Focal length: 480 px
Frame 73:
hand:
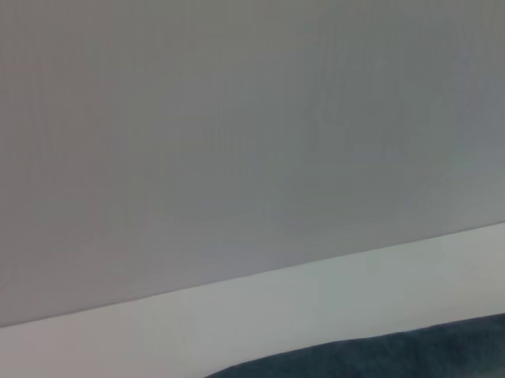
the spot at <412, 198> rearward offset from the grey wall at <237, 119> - 11.9 centimetres
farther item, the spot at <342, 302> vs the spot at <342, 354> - the spot at <342, 302>
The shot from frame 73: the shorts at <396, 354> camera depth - 36.7 centimetres
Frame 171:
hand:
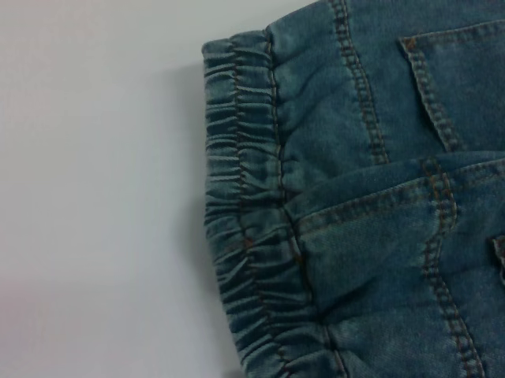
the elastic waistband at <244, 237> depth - 24.5 centimetres
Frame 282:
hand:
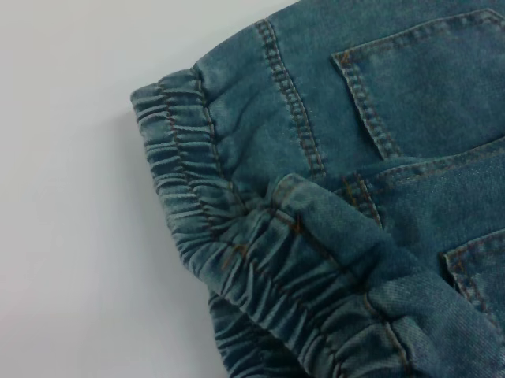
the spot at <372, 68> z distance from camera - 29.7 centimetres
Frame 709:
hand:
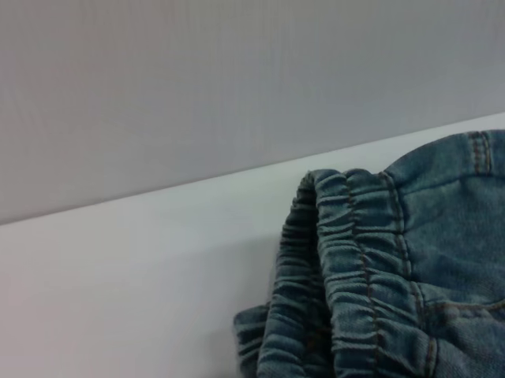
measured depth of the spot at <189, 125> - 30.9 centimetres
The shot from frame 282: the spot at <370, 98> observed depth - 29.0 centimetres
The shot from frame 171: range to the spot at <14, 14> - 32.5 centimetres
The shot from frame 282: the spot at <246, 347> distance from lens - 23.4 centimetres
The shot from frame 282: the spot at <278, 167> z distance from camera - 26.7 centimetres
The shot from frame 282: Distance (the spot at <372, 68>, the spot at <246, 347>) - 18.1 centimetres
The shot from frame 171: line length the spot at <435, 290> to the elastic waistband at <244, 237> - 9.6 centimetres
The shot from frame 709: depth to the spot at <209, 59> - 28.0 centimetres
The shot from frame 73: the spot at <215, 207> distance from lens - 40.5 centimetres
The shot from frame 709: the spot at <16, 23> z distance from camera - 23.8 centimetres
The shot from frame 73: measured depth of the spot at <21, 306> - 38.1 centimetres
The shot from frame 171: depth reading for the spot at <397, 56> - 29.7 centimetres
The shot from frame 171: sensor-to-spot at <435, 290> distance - 23.4 centimetres
